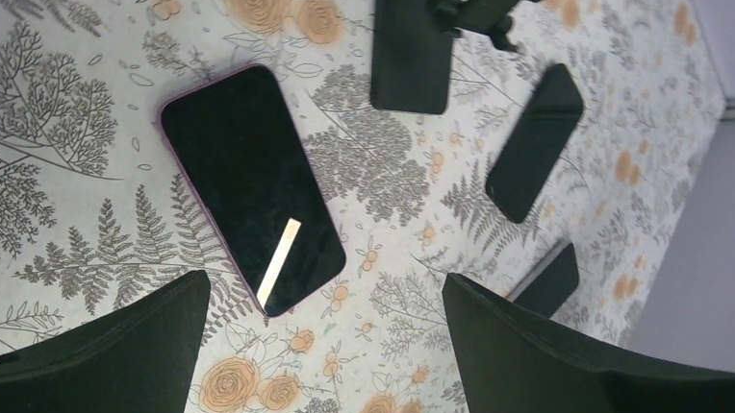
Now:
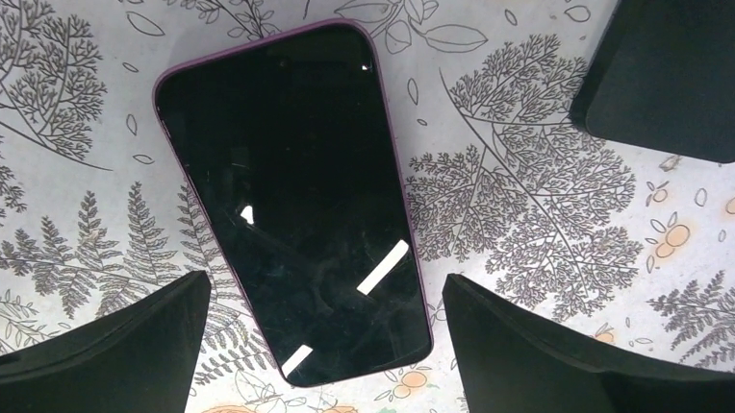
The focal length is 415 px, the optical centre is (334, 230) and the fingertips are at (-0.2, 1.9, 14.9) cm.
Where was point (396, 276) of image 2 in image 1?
[315, 211]
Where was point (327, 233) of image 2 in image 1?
[271, 190]
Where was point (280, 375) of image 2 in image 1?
[258, 312]
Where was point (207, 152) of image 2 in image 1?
[194, 149]
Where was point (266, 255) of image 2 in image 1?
[238, 213]
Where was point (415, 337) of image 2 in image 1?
[333, 251]
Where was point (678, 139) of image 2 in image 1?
[418, 105]
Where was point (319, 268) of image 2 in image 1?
[270, 216]
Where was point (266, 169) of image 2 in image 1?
[230, 154]
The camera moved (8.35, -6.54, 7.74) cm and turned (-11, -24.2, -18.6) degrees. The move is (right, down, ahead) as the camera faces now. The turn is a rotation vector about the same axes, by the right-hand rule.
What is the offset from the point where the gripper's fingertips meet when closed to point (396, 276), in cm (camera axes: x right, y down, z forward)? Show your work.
Same point in image 1: (315, 211)
Lens distortion: small
Corrected for the turn = (315, 211) rotated by (11, 24.2, 18.6) degrees = (520, 150)
Disparity in y = 150 - 276 = -126 px
Pixels from centre = 150 - 230 = -80 px
Depth = (focal length · move down - pixels from centre · move ahead) / disparity = (415 · (-6.54) - (-80) · 7.74) / (-126) = (-2714.1 - (-619.2)) / (-126) = -2094.9 / (-126) = 16.6 cm
Right of the camera = (x - centre x) · depth / focal length = (396 - 334) · 16.6 / 415 = 2.5 cm
Down from the camera = (y - centre y) · depth / focal length = (276 - 230) · 16.6 / 415 = 1.8 cm
From the fingertips = (right, down, depth) - fingertips = (2.5, 1.8, 16.6) - (-0.2, 1.9, 14.9) = (2.7, -0.1, 1.7) cm
Between the fingers? maybe
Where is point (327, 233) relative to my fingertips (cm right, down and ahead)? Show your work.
Same point in image 1: (271, 190)
Lens distortion: small
Corrected for the turn = (271, 190) rotated by (11, 24.2, 18.6) degrees = (480, 115)
Disparity in x = 480 - 327 = 153 px
Pixels from centre = 480 - 334 = 146 px
Depth = (focal length · move right - pixels from centre · move ahead) / disparity = (415 · 8.35 - 146 · 7.74) / 153 = (3465.25 - 1130.04) / 153 = 2335.21 / 153 = 15.3 cm
Right of the camera = (x - centre x) · depth / focal length = (327 - 334) · 15.3 / 415 = -0.3 cm
Down from the camera = (y - centre y) · depth / focal length = (233 - 230) · 15.3 / 415 = 0.1 cm
From the fingertips = (right, down, depth) - fingertips = (-0.3, 0.1, 15.3) - (-0.2, 1.9, 14.9) = (-0.1, -1.8, 0.4) cm
Between the fingers? no
